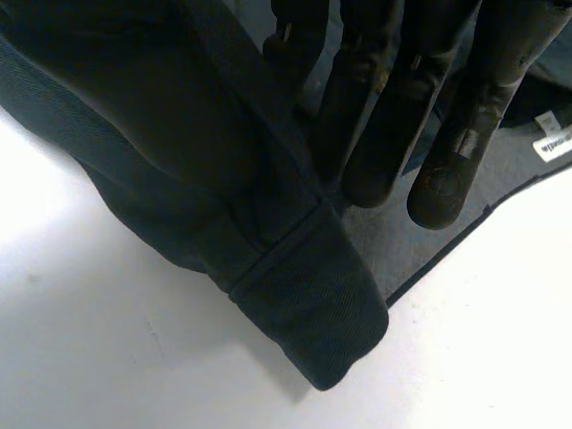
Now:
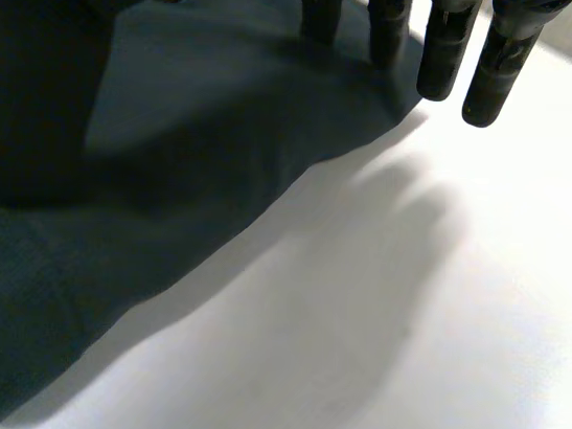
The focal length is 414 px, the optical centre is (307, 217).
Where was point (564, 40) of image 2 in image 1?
out of view
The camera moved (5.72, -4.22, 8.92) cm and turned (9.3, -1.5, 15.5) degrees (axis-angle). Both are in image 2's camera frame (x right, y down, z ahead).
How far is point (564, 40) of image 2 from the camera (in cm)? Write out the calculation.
Same point in image 1: out of view, so can't triangulate
Depth ~ 50.7 cm
